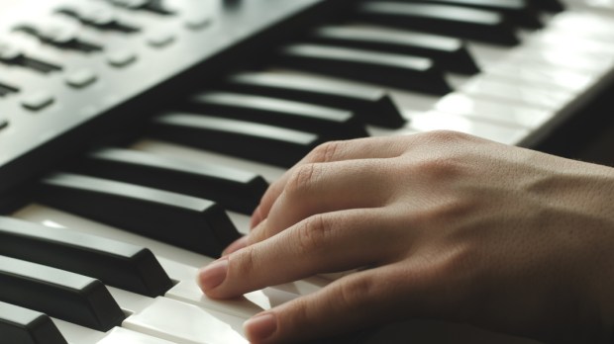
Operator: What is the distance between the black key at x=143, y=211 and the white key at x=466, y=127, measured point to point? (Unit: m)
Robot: 0.149
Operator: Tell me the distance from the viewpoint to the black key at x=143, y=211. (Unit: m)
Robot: 0.523
